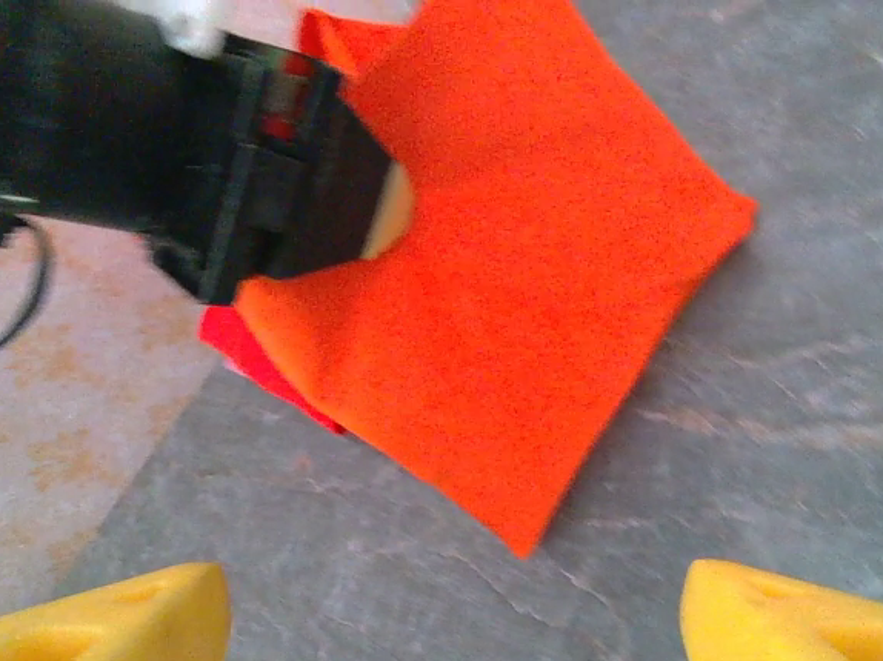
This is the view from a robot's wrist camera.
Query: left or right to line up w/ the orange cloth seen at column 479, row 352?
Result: Right, that's it.
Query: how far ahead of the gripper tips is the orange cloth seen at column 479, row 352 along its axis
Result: Looks like 15.5 centimeters.
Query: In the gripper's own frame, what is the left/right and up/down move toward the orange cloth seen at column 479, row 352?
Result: Shift 1.0 centimeters right and 3.1 centimeters down.
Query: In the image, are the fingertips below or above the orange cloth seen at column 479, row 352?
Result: In the image, the fingertips are below the orange cloth seen at column 479, row 352.
